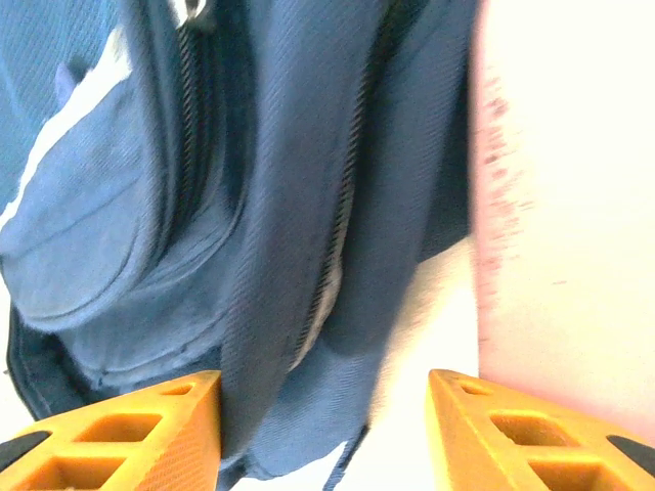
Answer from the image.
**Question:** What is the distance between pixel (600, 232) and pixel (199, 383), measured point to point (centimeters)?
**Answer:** That's roughly 8.0 cm.

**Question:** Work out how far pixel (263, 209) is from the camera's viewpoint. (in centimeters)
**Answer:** Roughly 7.6 cm.

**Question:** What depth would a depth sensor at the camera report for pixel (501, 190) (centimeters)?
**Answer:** Maybe 7.6 cm.

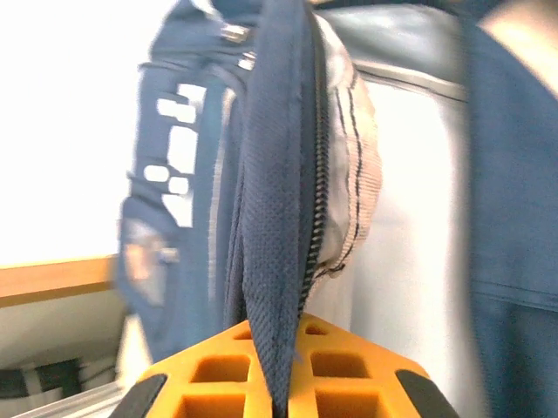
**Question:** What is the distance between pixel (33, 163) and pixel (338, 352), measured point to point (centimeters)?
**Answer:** That's roughly 46.4 cm.

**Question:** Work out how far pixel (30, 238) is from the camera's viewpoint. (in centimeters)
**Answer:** Roughly 45.0 cm.

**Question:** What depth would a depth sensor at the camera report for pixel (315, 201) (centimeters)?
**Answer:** Maybe 7.3 cm.

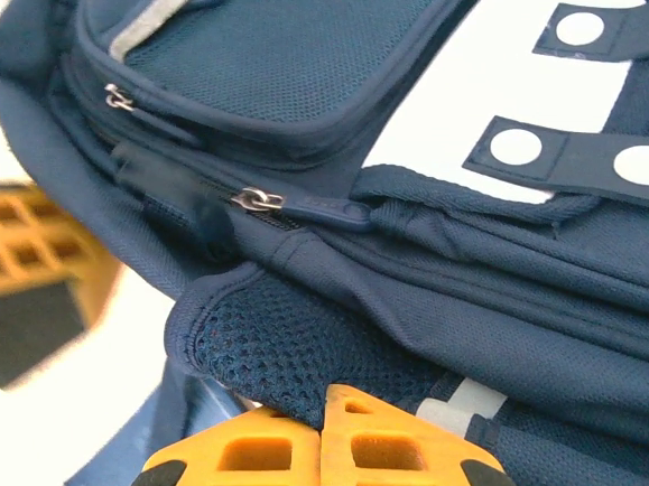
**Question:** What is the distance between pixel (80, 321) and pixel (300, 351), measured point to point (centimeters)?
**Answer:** That's roughly 10.1 cm.

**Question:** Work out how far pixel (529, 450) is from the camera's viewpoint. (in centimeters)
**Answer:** Roughly 8.6 cm.

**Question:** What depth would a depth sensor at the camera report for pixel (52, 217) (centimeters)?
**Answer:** Maybe 14.8 cm.

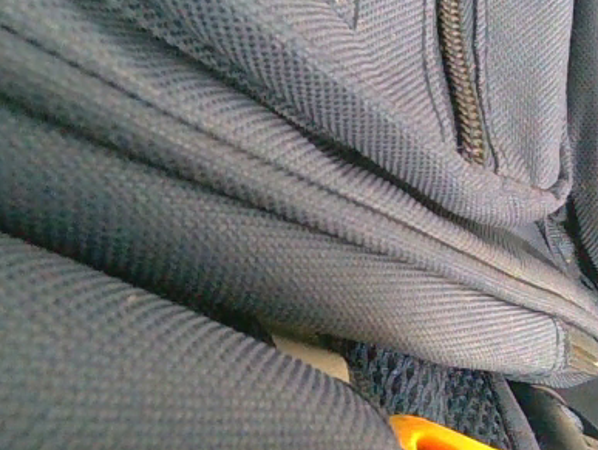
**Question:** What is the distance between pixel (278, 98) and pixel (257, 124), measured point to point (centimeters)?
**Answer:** That's roughly 0.5 cm.

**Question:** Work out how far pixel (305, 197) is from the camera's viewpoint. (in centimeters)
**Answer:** Roughly 8.3 cm.

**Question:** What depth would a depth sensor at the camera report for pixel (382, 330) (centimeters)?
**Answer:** Maybe 9.6 cm.

